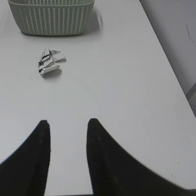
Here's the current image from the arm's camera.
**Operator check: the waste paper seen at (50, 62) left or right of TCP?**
Confirmed: left.

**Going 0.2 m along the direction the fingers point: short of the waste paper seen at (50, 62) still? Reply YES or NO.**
YES

